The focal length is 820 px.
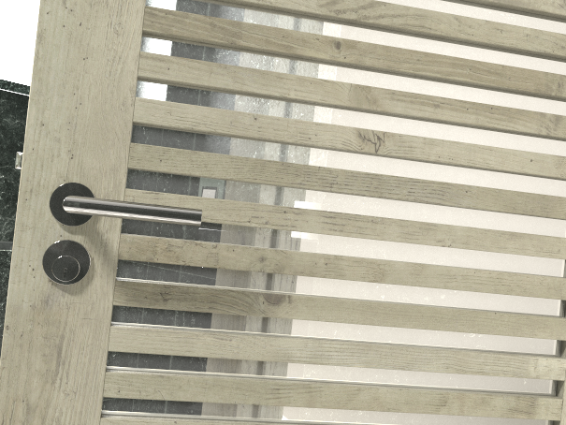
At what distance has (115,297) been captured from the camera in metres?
1.18

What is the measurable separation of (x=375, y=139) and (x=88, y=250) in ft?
1.49

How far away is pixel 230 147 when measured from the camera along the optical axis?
1231 mm

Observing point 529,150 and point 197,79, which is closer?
point 197,79

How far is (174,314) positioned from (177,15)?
43 centimetres

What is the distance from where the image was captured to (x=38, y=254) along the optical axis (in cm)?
117

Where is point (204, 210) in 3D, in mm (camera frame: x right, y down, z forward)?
(-113, -3, 1205)

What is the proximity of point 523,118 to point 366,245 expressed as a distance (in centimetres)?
33

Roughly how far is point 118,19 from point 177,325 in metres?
0.45

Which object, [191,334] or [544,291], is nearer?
[191,334]

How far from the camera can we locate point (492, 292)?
1.28 m

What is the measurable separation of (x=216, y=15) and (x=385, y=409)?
2.13 feet

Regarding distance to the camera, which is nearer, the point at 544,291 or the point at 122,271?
the point at 122,271

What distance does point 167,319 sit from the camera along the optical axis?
1216mm

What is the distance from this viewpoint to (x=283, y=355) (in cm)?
123

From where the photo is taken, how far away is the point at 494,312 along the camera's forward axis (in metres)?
1.29

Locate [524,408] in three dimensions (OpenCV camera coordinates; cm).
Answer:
(39, 32, 129)

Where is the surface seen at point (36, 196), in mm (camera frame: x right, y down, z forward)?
(-340, -23, 1166)

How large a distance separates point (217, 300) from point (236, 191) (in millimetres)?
164

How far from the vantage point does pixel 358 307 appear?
124 cm

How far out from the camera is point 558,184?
1.32 meters
